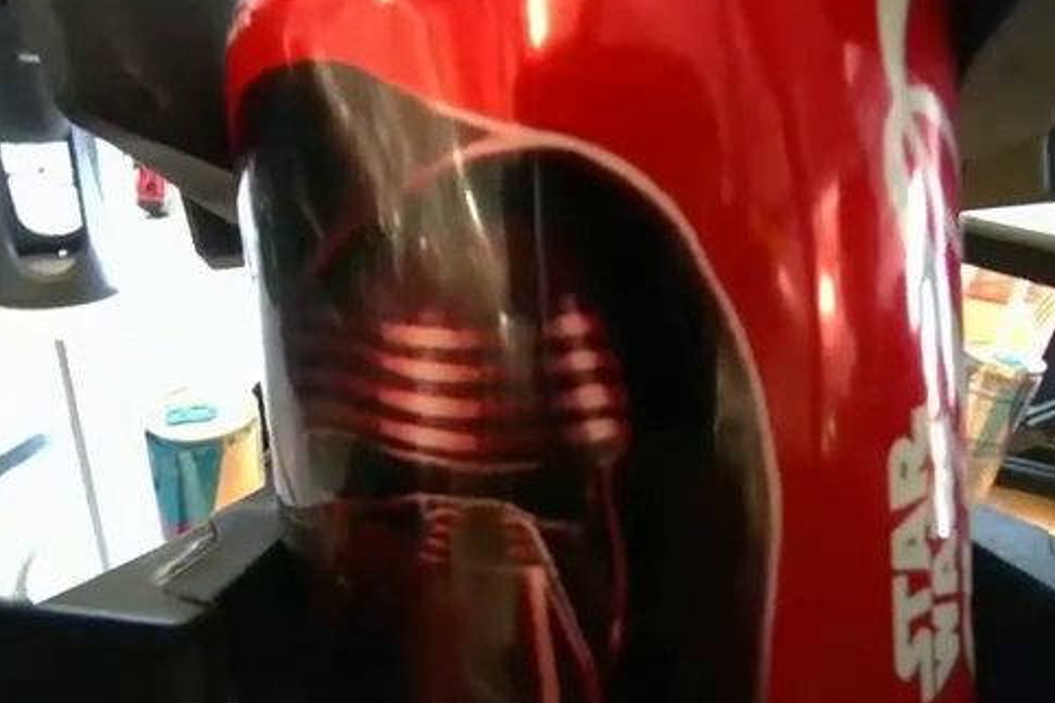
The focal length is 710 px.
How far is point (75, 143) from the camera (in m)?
1.155
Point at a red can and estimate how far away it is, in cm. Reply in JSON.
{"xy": [596, 143], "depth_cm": 6.0}
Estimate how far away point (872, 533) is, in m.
0.060
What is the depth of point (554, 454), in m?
0.063
